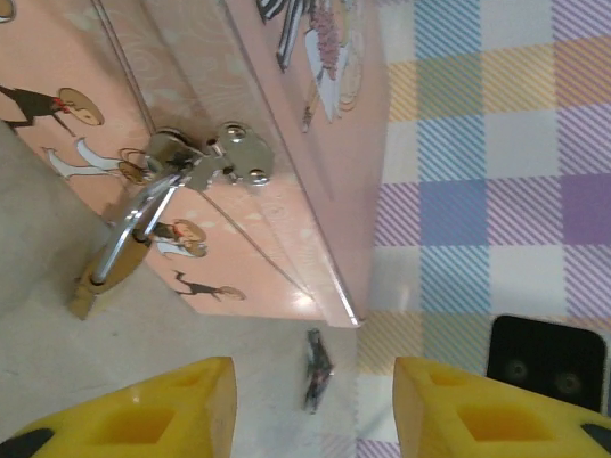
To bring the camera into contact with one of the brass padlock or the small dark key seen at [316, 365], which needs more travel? the small dark key
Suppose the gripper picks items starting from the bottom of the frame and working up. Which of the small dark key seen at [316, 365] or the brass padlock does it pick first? the small dark key
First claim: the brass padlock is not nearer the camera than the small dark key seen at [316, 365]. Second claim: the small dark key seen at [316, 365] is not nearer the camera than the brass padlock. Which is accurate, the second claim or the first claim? the second claim
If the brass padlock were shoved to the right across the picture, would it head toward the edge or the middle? the middle
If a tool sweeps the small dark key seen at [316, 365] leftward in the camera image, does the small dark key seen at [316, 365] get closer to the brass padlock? yes
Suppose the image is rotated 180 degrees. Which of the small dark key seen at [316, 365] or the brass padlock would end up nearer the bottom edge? the brass padlock
